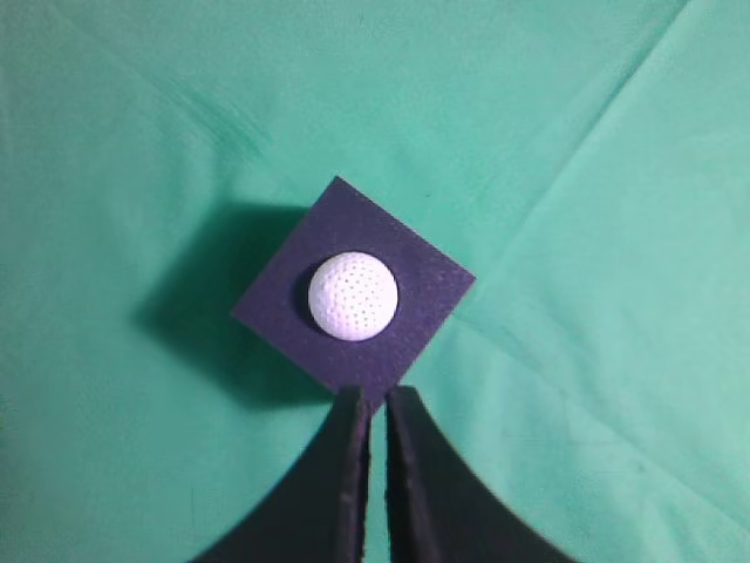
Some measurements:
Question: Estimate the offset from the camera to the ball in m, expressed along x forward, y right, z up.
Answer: (0.246, -0.010, -0.016)

